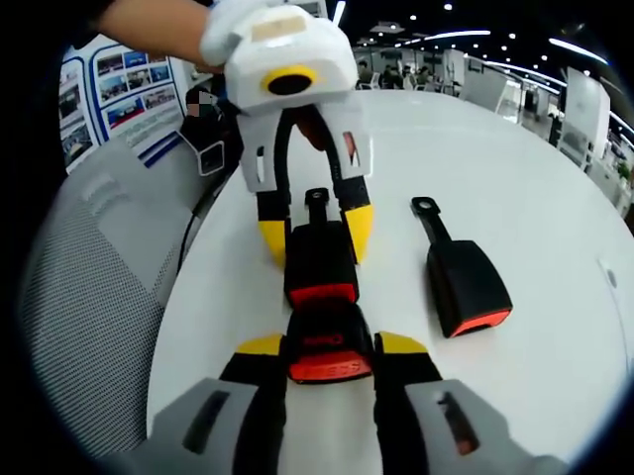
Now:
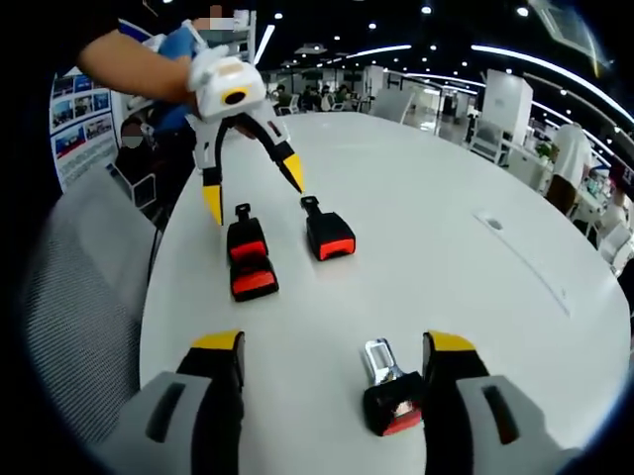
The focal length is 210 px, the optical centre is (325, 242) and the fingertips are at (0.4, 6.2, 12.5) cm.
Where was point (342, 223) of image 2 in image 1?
[491, 269]
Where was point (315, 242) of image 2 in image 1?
[447, 300]
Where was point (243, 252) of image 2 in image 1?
[312, 295]
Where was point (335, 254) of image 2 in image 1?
[475, 328]
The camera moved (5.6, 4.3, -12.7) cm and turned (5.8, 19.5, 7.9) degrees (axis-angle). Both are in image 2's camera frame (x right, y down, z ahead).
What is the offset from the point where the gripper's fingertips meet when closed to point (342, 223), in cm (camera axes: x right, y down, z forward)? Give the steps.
Same point in image 1: (491, 269)
Lens distortion: too large to triangulate
Estimated depth ≈ 27.0 cm
Right of the camera = (x − centre x) × depth / focal length = (342 − 325) × 27.0 / 210 = 2.2 cm
Down from the camera = (y − centre y) × depth / focal length = (223 − 242) × 27.0 / 210 = -2.4 cm
From the fingertips = (right, down, depth) − fingertips = (2.2, -2.4, 27.0) − (0.4, 6.2, 12.5) = (1.8, -8.6, 14.5) cm
Between the fingers? no
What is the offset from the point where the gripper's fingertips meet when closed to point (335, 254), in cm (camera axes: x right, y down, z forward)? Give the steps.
Same point in image 1: (475, 328)
Lens distortion: too large to triangulate
Estimated depth ≈ 25.6 cm
Right of the camera ≈ 1.3 cm
Down from the camera ≈ 1.6 cm
From the fingertips = (right, down, depth) − fingertips = (1.3, 1.6, 25.6) − (0.4, 6.2, 12.5) = (0.9, -4.6, 13.1) cm
Between the fingers? no
